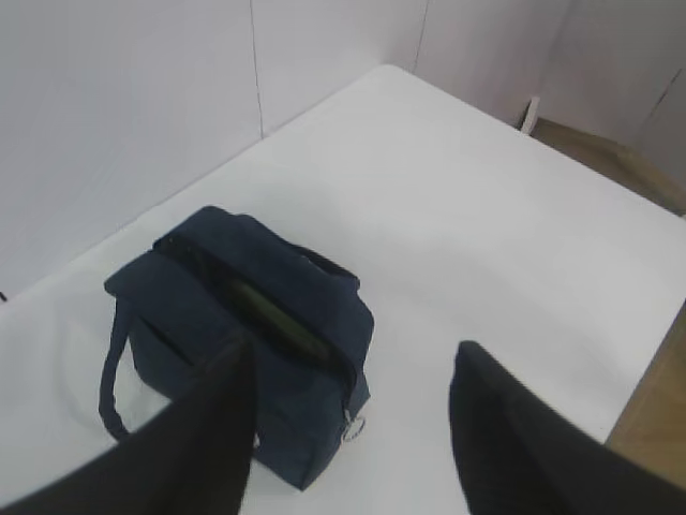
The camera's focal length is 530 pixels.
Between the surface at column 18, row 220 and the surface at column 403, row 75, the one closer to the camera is the surface at column 18, row 220.
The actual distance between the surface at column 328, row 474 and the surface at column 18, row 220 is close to 17 in.
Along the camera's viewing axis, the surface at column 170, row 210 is 30 in out.
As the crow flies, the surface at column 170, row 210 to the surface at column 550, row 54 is 48 in.
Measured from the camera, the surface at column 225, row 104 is 28 in away.
